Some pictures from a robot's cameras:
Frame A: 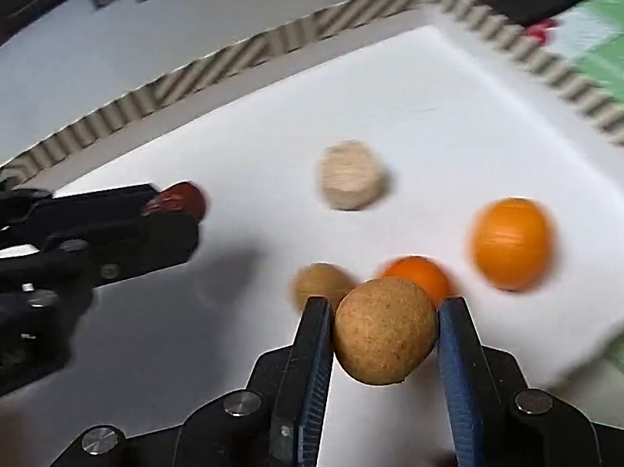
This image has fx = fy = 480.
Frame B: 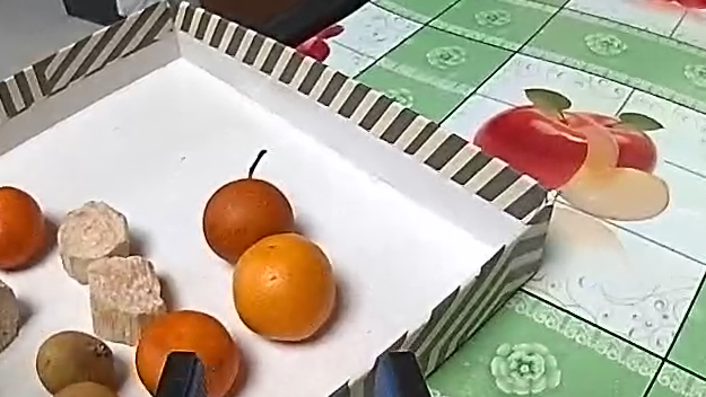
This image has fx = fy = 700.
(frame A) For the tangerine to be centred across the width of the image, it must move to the left.
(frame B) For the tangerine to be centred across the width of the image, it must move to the right.
